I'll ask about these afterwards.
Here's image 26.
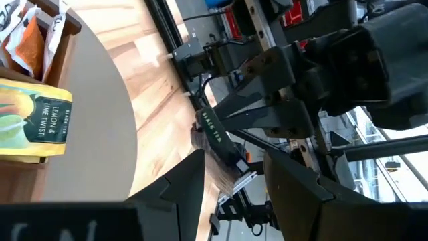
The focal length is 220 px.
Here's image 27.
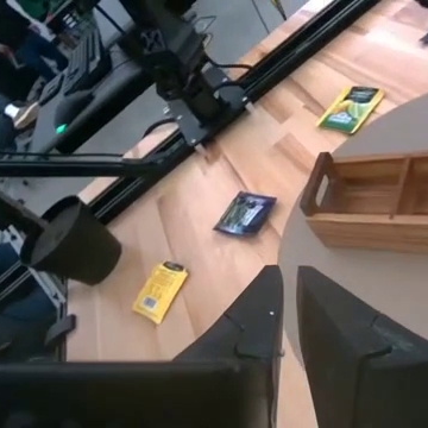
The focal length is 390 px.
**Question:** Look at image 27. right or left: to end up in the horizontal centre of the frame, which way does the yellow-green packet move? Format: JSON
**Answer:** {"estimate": "left"}

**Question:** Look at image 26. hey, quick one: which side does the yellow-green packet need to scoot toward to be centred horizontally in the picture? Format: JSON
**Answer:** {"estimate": "right"}

